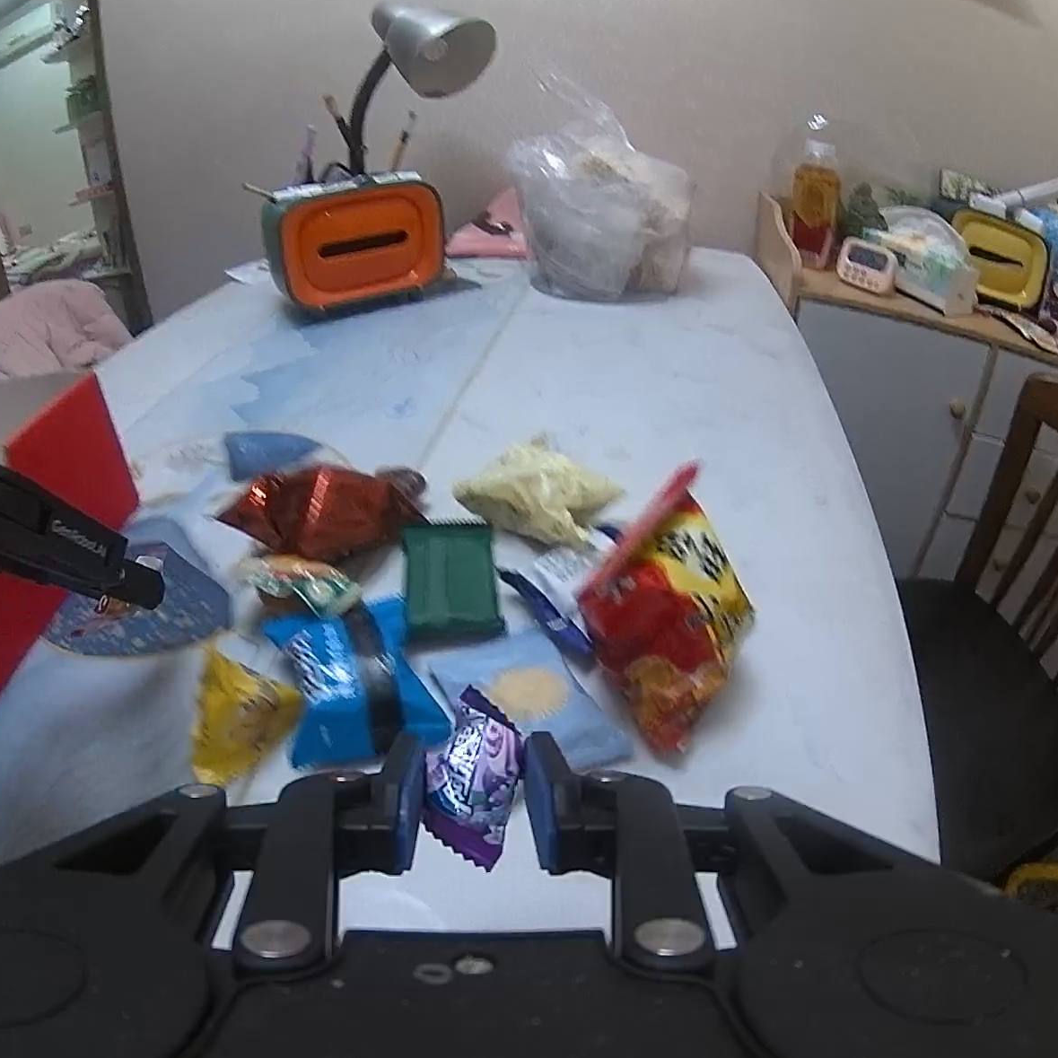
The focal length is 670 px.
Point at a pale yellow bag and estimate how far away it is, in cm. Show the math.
Pixel: (543, 490)
Edge pixels: (513, 534), (558, 453)
Span in pixels = sqrt((558 - 513)^2 + (534 - 453)^2) = 93 px
Physical span ≈ 5.1 cm
Depth = focal length * physical span / span in pixels = 670 * 5.1 / 93 = 36.7 cm
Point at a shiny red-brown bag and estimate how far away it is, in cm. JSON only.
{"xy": [319, 509], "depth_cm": 33.0}
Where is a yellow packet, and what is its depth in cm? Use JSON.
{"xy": [240, 714], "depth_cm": 26.0}
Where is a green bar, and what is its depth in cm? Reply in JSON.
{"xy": [448, 581], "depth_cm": 34.0}
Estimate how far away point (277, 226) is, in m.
0.596
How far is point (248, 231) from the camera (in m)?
1.123
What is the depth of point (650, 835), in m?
0.079
